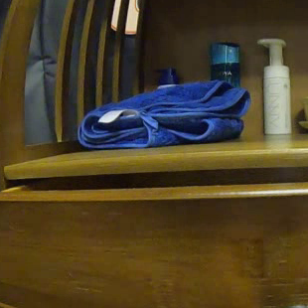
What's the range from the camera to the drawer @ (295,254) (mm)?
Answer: 119 millimetres
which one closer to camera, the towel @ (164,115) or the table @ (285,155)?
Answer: the table
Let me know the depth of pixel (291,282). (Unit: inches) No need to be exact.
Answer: 5 inches
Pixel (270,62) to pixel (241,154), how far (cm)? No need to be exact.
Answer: 38 centimetres
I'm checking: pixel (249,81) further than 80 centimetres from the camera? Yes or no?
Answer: no
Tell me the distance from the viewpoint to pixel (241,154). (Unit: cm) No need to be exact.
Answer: 23 centimetres
